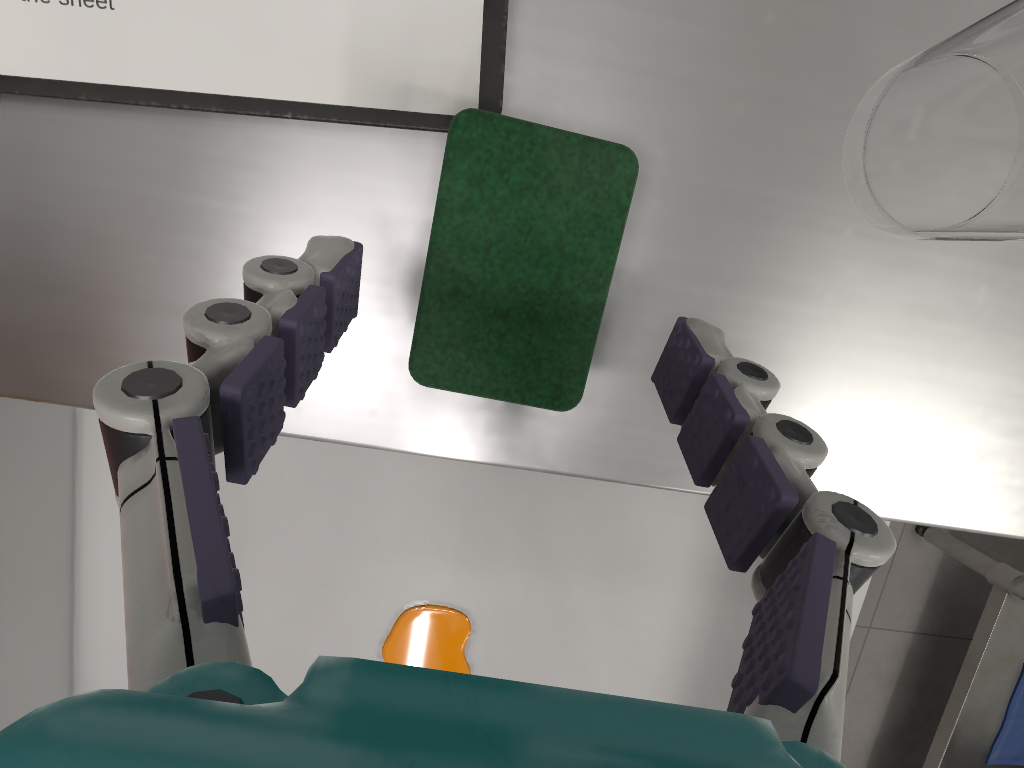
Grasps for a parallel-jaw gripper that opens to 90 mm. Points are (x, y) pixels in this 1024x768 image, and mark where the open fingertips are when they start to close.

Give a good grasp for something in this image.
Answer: [[403, 245], [622, 292]]

